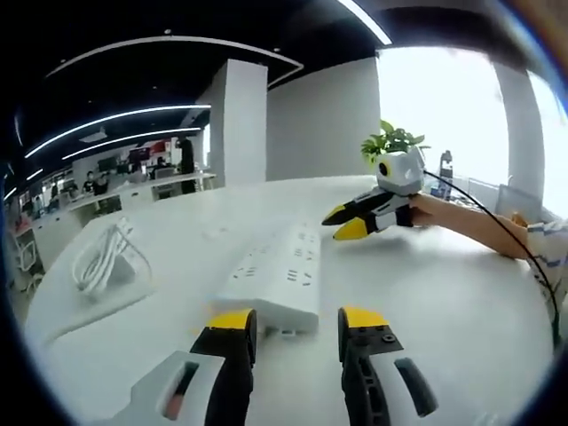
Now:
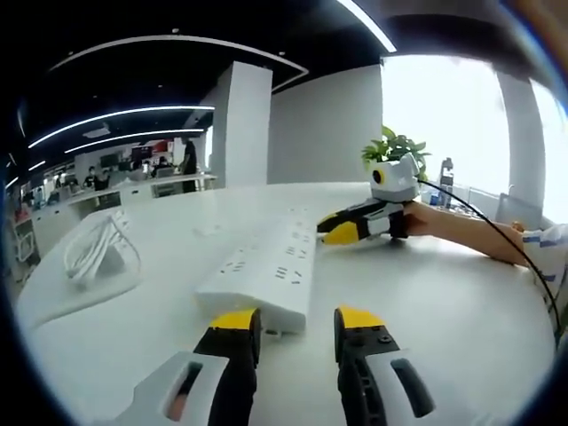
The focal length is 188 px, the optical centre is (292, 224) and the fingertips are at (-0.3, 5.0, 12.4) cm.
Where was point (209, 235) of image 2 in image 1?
[216, 238]
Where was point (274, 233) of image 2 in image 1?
[281, 235]
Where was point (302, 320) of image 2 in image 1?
[315, 320]
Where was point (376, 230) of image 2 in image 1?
[384, 224]
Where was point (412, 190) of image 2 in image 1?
[418, 183]
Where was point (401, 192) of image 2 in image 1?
[407, 185]
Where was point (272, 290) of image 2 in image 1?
[285, 293]
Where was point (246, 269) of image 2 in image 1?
[258, 273]
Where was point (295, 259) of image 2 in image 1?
[304, 261]
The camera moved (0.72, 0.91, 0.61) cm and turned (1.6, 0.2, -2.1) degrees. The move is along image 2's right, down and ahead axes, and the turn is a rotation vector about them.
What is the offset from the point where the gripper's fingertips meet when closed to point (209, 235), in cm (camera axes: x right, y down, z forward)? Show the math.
In image 1: (216, 238)
Lens distortion: small
Without the rotation = (216, 238) rotated by (-1.6, -0.2, 2.1) degrees = (215, 240)
Shift in x = 215 - 209 = 6 px, too small to triangulate
Estimated depth ≈ 30.0 cm
Right of the camera ≈ -14.2 cm
Down from the camera ≈ 1.9 cm
From the fingertips = (right, down, depth) - fingertips = (-14.2, 1.9, 30.0) - (-0.3, 5.0, 12.4) = (-13.9, -3.1, 17.6) cm
Between the fingers? no
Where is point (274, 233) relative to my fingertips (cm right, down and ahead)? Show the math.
In image 1: (281, 235)
Lens distortion: small
Without the rotation = (281, 235) rotated by (-1.6, -0.2, 2.1) degrees = (280, 240)
Shift in y = 240 - 233 = 7 px, too small to triangulate
Estimated depth ≈ 24.0 cm
Right of the camera = (x - centre x) * depth / focal length = (274 - 292) * 24.0 / 188 = -2.3 cm
Down from the camera = (y - centre y) * depth / focal length = (233 - 224) * 24.0 / 188 = 1.1 cm
From the fingertips = (right, down, depth) - fingertips = (-2.3, 1.1, 24.0) - (-0.3, 5.0, 12.4) = (-2.0, -3.9, 11.6) cm
Between the fingers? no
